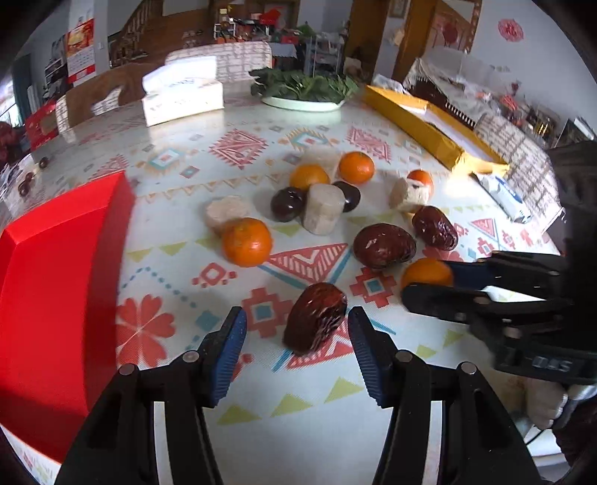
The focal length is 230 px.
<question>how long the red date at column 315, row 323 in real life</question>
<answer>About 0.043 m.</answer>
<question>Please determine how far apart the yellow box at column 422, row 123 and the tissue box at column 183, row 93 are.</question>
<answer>roughly 0.410 m</answer>
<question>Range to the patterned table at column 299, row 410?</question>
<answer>Close to 0.105 m.</answer>
